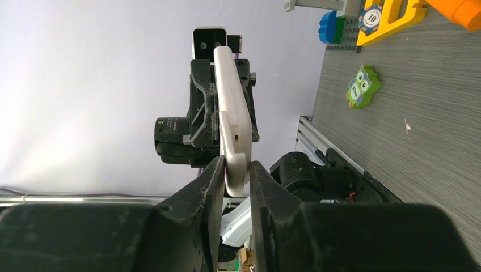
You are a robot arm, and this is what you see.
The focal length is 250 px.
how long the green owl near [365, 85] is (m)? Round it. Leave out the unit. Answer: 0.07
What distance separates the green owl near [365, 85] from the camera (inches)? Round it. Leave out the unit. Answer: 16
